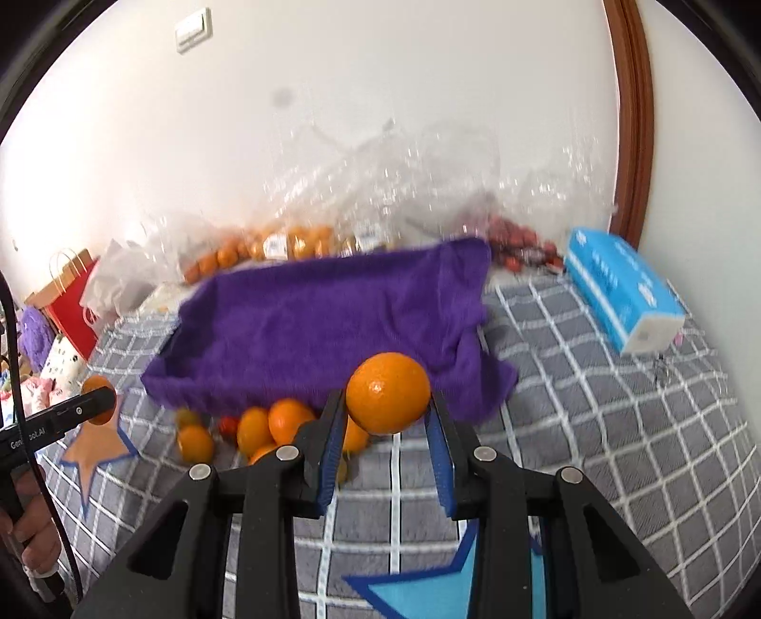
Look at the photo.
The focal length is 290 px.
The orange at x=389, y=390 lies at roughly 10 centimeters from the camera.
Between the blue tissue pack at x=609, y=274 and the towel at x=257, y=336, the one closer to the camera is the blue tissue pack.
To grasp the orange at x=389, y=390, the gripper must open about 3 centimeters.
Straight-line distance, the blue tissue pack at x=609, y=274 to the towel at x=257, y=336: 39 centimeters.
